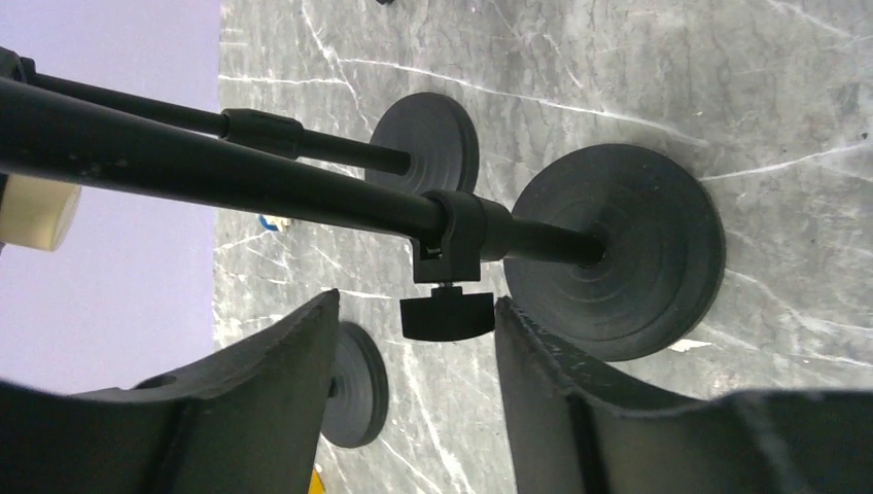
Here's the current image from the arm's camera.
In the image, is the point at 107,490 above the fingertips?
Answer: no
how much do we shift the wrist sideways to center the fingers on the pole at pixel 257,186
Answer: 0.027 metres to the left
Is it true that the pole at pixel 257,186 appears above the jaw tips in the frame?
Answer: yes
